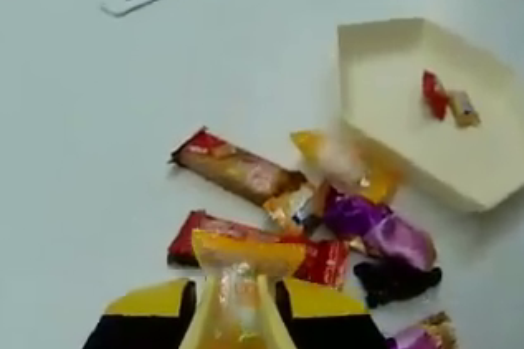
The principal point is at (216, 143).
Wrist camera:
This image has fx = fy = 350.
Relative to the camera, what is the 3D location of the red snack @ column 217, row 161? Give three values in mm along the axes x forward, y left, z up. (218, 8, -18)
